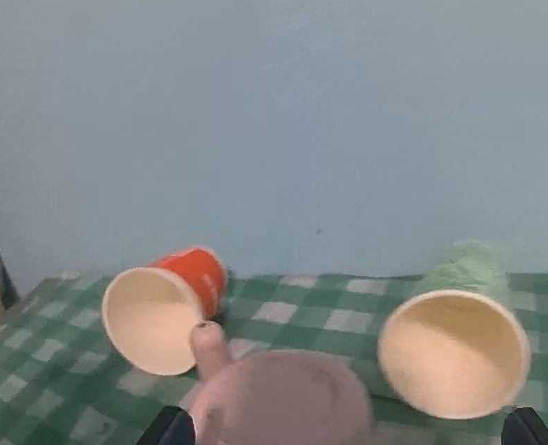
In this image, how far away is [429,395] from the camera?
23.3 centimetres

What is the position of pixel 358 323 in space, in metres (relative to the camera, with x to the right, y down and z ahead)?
(0.068, 0.081, 0.337)

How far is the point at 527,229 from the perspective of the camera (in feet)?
1.10

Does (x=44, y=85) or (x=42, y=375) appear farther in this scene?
(x=44, y=85)

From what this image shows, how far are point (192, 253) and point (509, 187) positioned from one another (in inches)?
11.06

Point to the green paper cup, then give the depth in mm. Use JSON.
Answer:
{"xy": [458, 346], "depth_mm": 263}

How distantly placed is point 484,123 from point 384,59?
0.320 feet

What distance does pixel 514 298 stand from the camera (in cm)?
32.6

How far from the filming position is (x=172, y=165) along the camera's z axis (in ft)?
1.44

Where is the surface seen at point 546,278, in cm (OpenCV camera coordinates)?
(24.8, 4.4, 33.7)

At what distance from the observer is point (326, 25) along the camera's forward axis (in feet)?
1.11

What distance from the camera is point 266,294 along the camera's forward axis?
1.340ft

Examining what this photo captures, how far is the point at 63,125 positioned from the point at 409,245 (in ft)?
1.35

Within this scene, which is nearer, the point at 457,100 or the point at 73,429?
the point at 73,429

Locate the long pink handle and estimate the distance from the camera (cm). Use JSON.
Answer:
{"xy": [211, 351], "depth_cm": 19.3}

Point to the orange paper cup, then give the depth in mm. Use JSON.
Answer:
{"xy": [164, 321], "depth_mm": 339}

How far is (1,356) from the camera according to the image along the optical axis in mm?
387

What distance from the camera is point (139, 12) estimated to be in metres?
0.39

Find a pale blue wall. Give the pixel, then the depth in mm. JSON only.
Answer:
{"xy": [332, 56], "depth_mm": 346}

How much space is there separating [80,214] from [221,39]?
0.925 ft

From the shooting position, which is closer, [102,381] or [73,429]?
[73,429]
